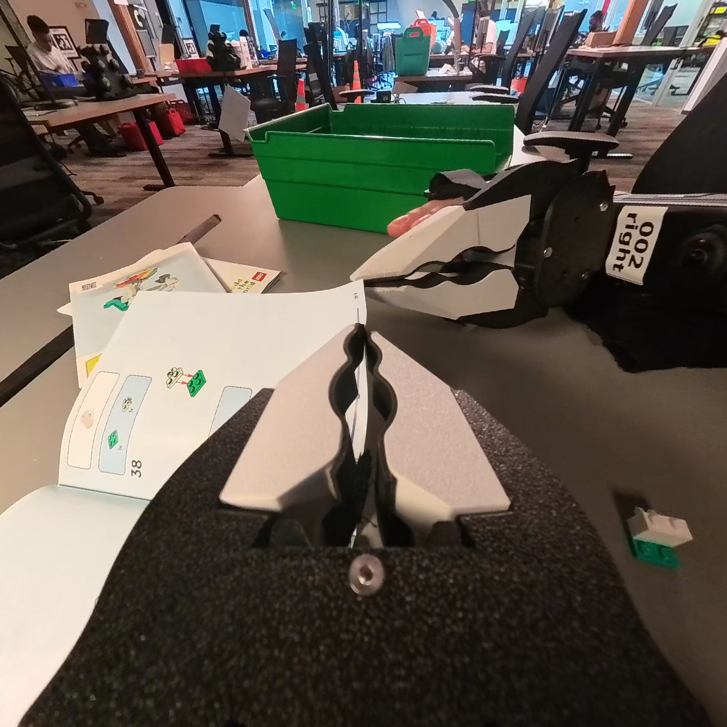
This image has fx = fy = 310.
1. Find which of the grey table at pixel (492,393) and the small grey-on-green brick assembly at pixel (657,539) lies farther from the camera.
The grey table.
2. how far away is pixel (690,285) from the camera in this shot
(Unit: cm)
14.1 cm.
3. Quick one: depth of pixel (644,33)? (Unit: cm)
400.5 cm.
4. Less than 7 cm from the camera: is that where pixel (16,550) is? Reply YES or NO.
NO.
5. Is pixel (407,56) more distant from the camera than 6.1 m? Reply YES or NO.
NO.
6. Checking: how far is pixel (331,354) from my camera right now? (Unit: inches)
4.4 in.
